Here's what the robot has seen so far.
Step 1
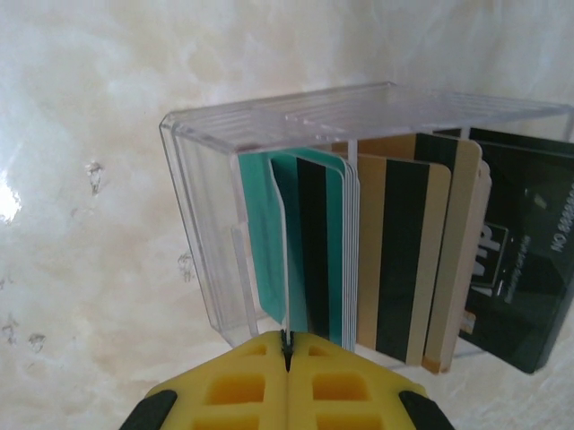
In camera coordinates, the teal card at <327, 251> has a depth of 113 millimetres.
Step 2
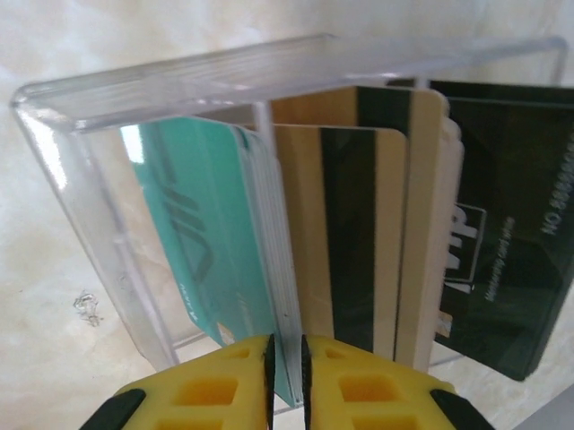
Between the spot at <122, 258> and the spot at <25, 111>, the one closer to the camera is the spot at <25, 111>.
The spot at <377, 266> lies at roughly 89 millimetres from the camera.
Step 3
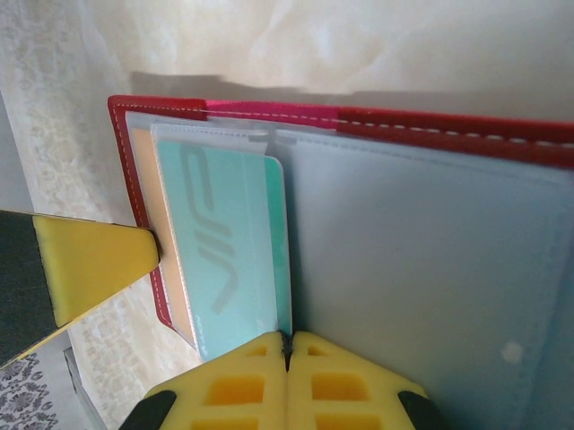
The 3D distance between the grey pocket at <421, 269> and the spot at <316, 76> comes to 45 millimetres.
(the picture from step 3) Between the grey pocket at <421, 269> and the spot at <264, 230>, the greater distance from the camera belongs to the spot at <264, 230>.
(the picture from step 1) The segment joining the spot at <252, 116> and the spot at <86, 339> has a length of 123 millimetres.
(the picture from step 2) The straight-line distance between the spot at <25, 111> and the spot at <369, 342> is 115 millimetres.
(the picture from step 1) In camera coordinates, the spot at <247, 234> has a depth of 155 millimetres.
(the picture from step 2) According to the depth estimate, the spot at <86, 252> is 117 millimetres from the camera.
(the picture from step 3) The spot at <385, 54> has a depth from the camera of 63 millimetres.
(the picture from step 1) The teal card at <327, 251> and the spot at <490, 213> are 59 millimetres apart.
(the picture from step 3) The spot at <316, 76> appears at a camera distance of 75 millimetres.
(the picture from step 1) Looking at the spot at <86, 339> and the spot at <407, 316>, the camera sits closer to the spot at <407, 316>.
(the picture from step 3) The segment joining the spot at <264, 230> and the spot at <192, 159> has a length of 31 millimetres.
